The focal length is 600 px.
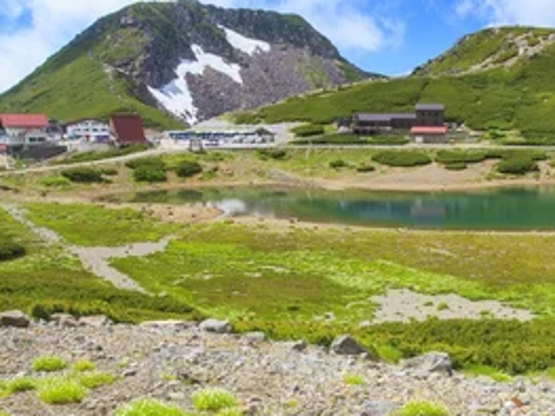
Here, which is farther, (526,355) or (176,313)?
(176,313)

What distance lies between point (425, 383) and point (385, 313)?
2214 cm

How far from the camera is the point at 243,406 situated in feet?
49.7

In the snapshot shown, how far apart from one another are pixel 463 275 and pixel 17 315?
3630 cm

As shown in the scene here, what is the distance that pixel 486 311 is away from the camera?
3767cm

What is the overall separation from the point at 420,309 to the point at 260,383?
24.9 m

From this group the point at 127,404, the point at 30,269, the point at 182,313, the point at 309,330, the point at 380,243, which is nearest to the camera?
the point at 127,404

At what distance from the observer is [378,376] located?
1781cm

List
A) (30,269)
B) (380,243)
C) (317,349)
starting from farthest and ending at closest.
(380,243), (30,269), (317,349)

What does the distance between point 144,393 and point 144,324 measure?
902cm

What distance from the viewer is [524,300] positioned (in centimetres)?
4011

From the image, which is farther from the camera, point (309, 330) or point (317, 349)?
point (309, 330)

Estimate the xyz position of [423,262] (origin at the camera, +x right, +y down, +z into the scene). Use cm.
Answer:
(1390, 522, 5572)

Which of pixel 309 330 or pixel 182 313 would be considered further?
pixel 182 313

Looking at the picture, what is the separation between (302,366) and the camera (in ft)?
61.6

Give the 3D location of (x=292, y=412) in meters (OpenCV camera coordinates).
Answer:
(0.36, 5.12, 14.68)

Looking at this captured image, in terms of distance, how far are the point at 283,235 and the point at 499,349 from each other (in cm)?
4962

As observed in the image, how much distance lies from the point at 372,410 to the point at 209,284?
35.5 metres

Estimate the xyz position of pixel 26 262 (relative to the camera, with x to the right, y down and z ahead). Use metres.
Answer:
(-21.62, 5.31, 58.88)

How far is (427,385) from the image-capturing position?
16.7m

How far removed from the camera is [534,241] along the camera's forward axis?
63.8 metres

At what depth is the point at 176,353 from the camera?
1942 centimetres

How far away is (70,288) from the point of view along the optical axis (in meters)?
43.3
